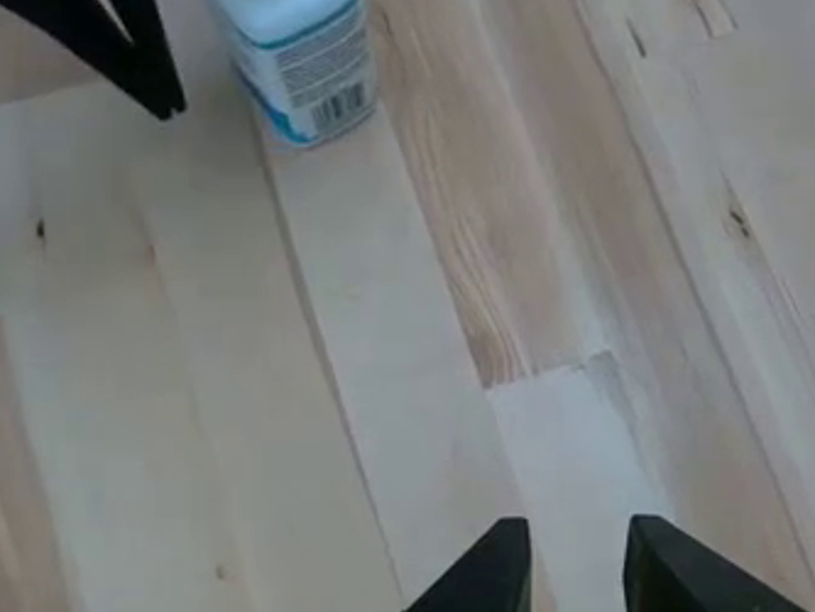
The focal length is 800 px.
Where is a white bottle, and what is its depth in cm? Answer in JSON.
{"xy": [287, 11], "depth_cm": 21.0}
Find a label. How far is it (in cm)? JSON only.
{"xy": [309, 77], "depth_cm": 23.3}
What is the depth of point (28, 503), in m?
0.241
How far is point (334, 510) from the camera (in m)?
0.245
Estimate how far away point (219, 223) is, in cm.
26.2
